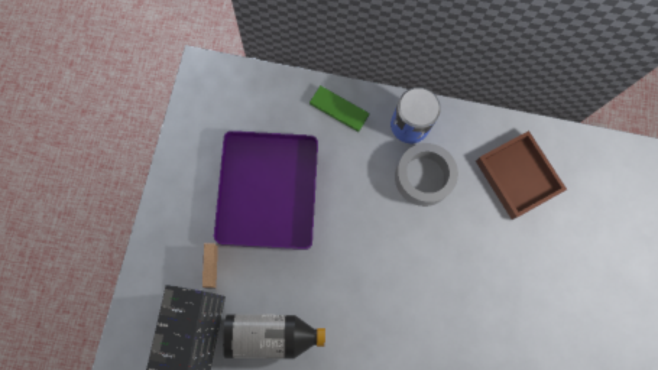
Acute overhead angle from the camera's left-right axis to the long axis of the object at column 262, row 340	0 deg
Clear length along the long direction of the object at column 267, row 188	201 mm
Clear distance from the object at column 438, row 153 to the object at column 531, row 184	49 mm
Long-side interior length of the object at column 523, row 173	111 mm
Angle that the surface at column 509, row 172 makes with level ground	0 deg
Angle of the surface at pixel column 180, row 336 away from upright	90 deg
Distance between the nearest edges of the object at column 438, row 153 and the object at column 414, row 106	13 mm
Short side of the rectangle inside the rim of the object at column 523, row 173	93 mm
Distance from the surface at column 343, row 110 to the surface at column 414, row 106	152 mm
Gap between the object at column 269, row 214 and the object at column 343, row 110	55 mm
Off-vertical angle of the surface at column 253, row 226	90 deg
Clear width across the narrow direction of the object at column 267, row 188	168 mm
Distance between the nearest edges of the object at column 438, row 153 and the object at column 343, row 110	93 mm
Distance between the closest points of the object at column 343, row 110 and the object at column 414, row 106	42 mm
